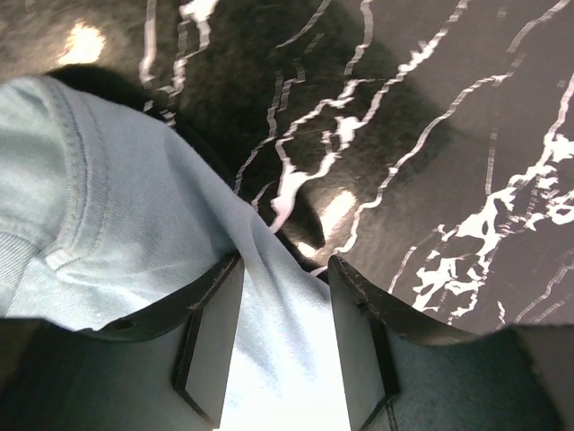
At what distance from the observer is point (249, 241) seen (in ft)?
0.478

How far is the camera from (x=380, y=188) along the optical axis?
0.150 m

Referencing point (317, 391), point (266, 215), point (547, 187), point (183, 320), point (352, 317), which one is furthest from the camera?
point (317, 391)

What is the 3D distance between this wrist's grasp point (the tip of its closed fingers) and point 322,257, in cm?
2.1

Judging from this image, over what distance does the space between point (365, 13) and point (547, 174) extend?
0.393 ft

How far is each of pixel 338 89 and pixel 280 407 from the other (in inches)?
6.81

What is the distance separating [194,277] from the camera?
0.481 ft

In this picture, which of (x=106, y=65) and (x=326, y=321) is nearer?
(x=106, y=65)

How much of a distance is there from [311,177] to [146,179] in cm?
6.2

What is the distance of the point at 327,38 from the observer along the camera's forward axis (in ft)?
0.389

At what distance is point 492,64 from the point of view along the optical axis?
0.135 metres

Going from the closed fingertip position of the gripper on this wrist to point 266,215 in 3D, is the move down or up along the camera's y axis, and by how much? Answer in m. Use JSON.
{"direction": "up", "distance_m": 0.020}

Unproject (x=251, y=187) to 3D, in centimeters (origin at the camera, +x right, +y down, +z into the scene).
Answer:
(-1.5, -1.2, 13.8)

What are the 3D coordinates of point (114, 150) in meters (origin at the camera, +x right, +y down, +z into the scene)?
(-0.058, -0.023, 0.115)

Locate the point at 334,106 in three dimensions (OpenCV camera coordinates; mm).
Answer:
(17, -42, 130)

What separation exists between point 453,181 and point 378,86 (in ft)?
0.192

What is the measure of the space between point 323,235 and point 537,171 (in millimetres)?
107

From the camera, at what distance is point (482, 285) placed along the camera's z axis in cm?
19.3

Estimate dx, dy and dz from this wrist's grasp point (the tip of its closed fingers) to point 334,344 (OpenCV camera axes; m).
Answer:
(0.027, 0.047, 0.035)

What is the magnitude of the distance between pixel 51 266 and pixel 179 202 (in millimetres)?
55

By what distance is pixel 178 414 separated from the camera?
0.075 m

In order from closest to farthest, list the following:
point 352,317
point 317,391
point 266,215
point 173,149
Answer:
point 352,317
point 173,149
point 266,215
point 317,391

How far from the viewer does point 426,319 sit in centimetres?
8.4

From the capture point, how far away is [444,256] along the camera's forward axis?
17.7cm

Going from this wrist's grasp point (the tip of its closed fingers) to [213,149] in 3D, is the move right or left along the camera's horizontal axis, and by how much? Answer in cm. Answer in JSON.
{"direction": "left", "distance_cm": 2.6}

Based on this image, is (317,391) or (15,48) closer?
(15,48)

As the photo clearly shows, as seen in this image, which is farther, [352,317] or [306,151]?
[306,151]
